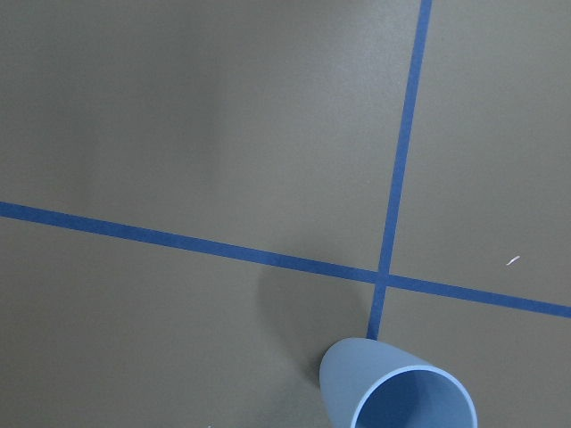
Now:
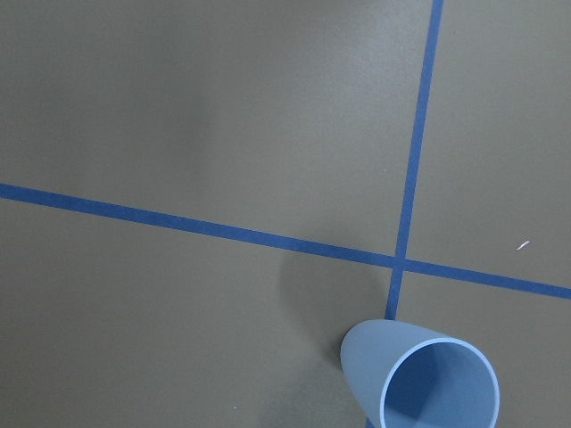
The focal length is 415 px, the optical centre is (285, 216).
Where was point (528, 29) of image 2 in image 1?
[520, 36]
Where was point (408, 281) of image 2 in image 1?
[391, 297]
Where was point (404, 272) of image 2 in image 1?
[387, 288]
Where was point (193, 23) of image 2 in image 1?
[168, 30]
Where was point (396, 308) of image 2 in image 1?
[379, 325]
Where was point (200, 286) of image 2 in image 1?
[173, 302]
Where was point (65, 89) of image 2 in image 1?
[35, 98]
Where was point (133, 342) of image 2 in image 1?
[103, 360]
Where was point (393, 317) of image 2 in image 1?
[375, 335]
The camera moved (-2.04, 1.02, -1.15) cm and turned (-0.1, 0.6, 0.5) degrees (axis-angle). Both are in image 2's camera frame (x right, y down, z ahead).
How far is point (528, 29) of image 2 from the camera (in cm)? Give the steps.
In image 1: (520, 36)
Lens distortion: small
Corrected for the turn = (520, 36) rotated by (0.1, -0.6, -0.5) degrees = (513, 34)
Parallax in x = 513 - 528 = -15 px
Pixels from centre = 513 - 285 = 228 px
Depth = (focal length * move right - pixels from centre * move ahead) / parallax = (415 * (-2.04) - 228 * (-1.15)) / (-15) = (-846.6 - (-262.2)) / (-15) = -584.4 / (-15) = 39.0 cm
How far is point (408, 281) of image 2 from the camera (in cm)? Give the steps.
In image 1: (391, 297)
Lens distortion: small
Corrected for the turn = (391, 297) rotated by (0.1, -0.6, -0.5) degrees = (387, 295)
Parallax in x = 387 - 408 = -21 px
Pixels from centre = 387 - 285 = 102 px
Depth = (focal length * move right - pixels from centre * move ahead) / parallax = (415 * (-2.04) - 102 * (-1.15)) / (-21) = (-846.6 - (-117.3)) / (-21) = -729.3 / (-21) = 34.7 cm
